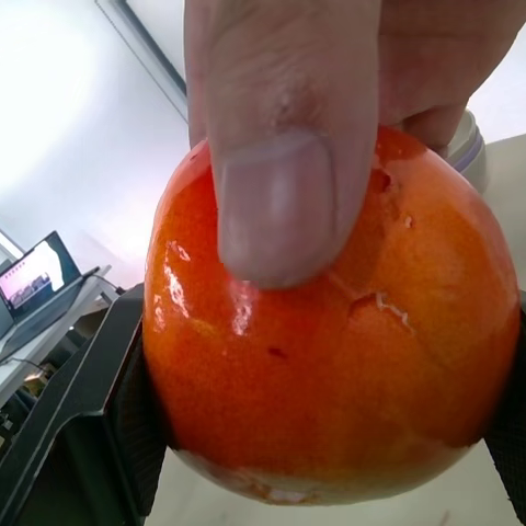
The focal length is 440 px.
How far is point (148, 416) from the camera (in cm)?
6.8
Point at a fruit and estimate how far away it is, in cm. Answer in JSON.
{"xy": [330, 330], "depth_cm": 5.7}
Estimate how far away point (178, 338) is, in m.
0.061
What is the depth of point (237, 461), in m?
0.061
